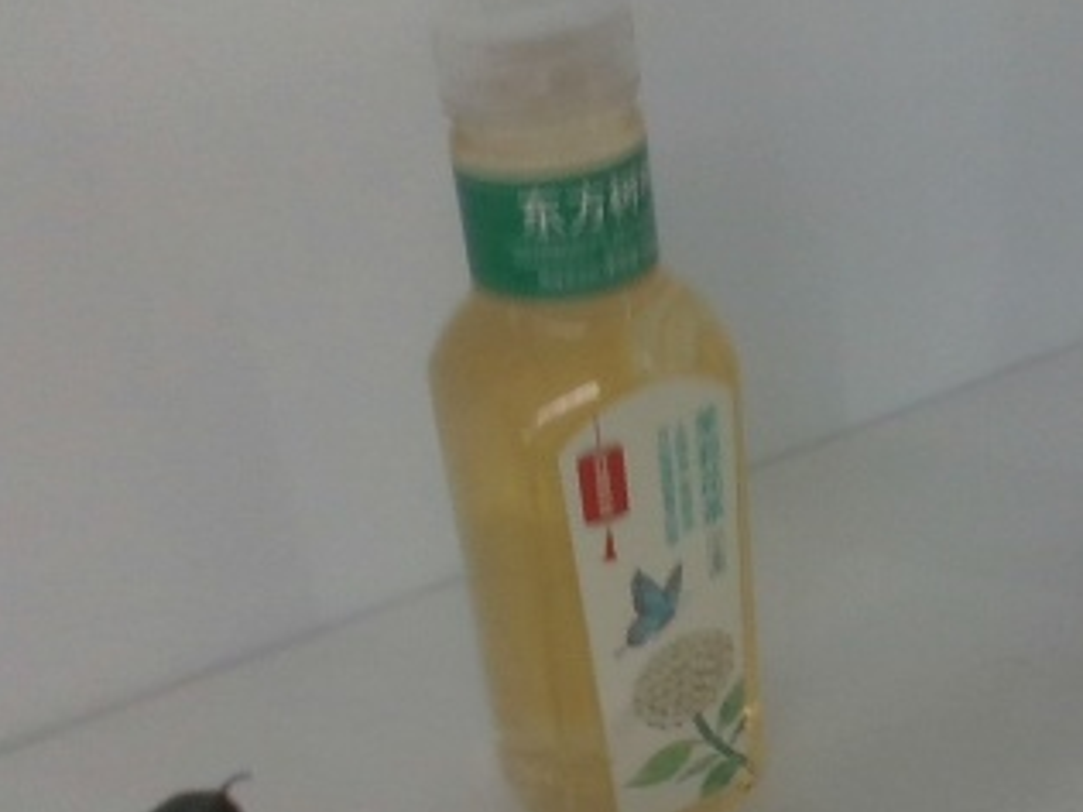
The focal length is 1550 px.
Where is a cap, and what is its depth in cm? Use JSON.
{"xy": [556, 66], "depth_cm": 29.9}
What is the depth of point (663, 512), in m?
0.345
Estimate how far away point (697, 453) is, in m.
0.344
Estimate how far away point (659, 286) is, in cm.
33.1
